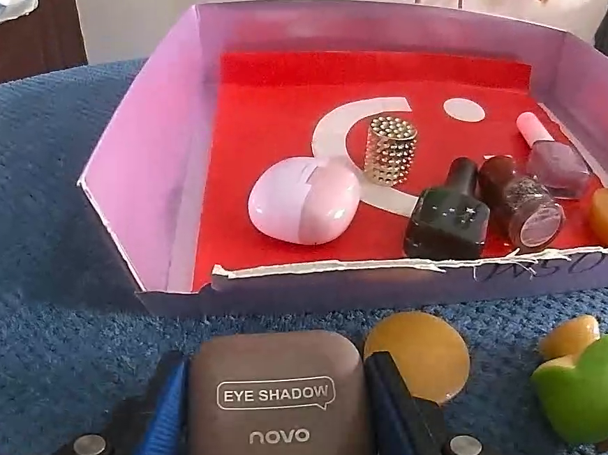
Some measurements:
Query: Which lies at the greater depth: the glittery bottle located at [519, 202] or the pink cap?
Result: The pink cap
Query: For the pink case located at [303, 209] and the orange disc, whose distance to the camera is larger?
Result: The pink case
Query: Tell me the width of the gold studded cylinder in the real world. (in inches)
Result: 1 in
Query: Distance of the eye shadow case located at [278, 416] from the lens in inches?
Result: 4 in
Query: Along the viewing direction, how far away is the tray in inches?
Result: 7 in
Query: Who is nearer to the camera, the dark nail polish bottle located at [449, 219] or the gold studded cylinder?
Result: The dark nail polish bottle
